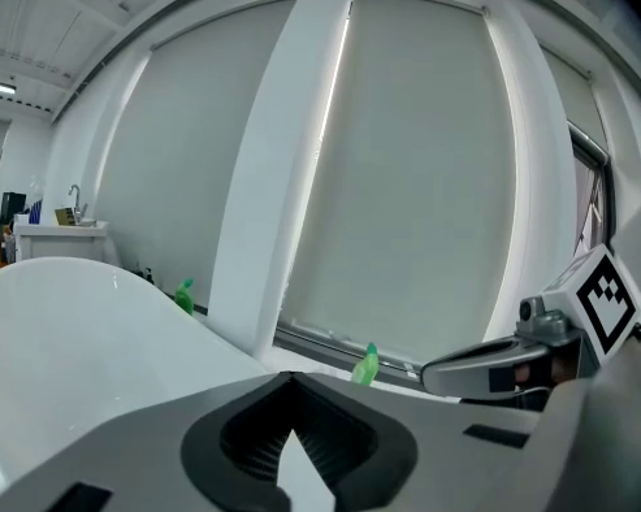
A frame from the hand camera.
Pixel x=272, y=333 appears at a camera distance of 0.71 m.
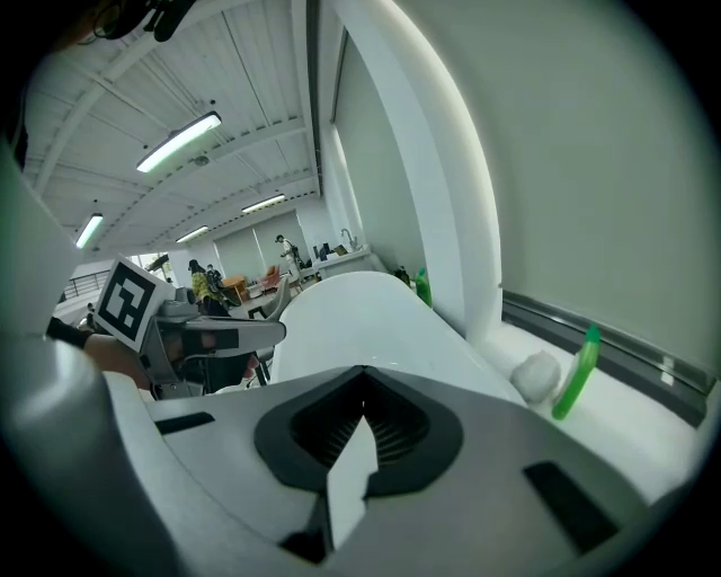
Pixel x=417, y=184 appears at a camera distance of 0.52 m.
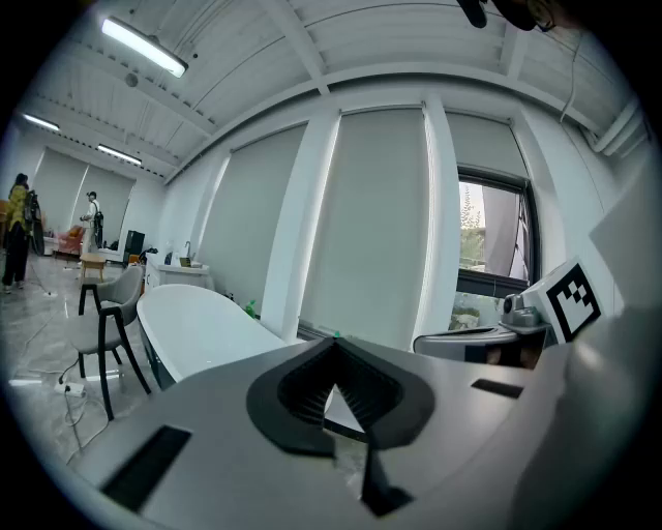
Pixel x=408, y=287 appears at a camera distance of 0.83 m.
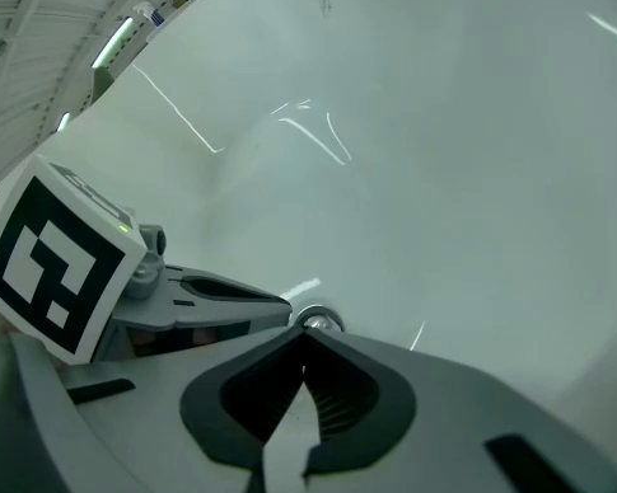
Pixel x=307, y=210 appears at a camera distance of 0.32 m.
